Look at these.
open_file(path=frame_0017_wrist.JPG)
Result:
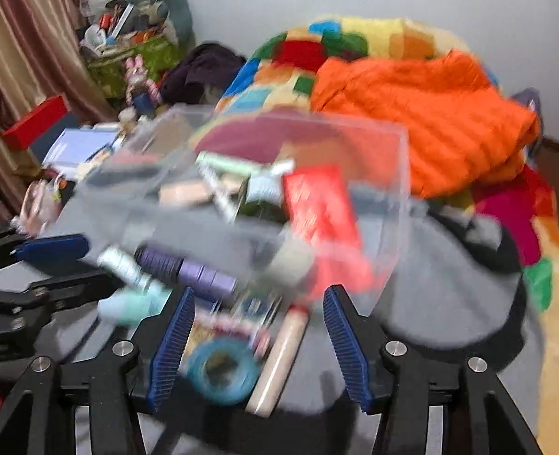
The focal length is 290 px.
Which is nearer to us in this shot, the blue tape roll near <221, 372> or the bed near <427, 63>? the blue tape roll
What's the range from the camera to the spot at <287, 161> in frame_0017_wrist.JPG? 30.3 cm
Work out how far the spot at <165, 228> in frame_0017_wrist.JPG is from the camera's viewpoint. 20.3 cm
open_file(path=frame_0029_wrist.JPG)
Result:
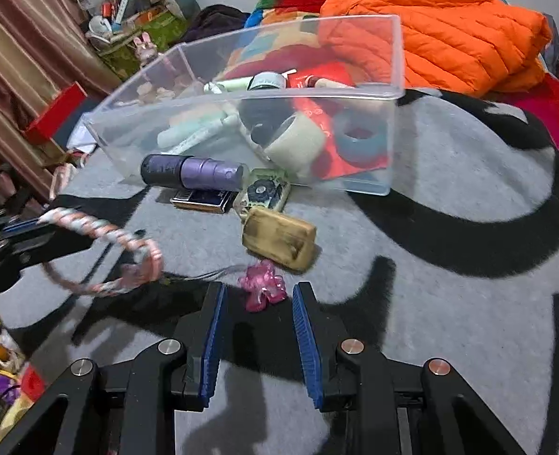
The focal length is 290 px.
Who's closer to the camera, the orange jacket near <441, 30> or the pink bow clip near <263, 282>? the pink bow clip
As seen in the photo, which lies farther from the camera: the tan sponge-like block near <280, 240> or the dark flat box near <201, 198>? the dark flat box
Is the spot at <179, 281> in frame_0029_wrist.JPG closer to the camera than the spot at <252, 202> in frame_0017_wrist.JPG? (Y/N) Y
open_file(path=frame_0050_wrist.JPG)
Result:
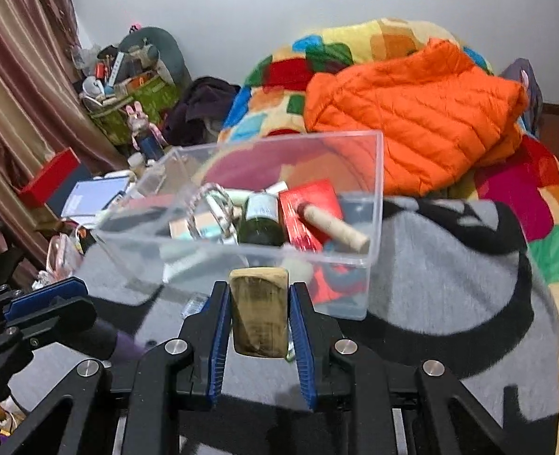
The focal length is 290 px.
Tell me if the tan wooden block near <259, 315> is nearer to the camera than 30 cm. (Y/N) Y
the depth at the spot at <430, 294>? 20.4 cm
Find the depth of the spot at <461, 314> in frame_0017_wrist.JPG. 18.9 cm
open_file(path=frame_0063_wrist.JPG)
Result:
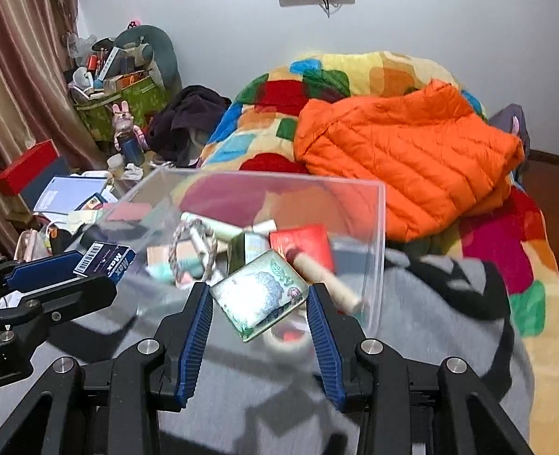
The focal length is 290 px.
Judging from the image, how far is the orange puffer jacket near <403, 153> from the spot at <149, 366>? 50.2 cm
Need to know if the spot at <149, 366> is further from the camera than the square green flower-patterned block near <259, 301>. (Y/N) N
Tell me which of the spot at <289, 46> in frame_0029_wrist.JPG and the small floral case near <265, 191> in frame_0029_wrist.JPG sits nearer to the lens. the small floral case near <265, 191> in frame_0029_wrist.JPG
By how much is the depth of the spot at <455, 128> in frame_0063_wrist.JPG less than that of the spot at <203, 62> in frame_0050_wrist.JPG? 116.8 cm
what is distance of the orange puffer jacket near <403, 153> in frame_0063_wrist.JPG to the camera 46.7 cm
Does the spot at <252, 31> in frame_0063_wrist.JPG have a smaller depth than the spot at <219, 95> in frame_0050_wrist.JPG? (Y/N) N
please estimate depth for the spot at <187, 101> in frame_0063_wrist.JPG 101.5 cm
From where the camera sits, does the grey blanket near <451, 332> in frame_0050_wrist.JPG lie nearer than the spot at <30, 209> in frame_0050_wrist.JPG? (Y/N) Y
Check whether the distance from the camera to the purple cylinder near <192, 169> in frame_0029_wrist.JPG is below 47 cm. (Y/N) Y
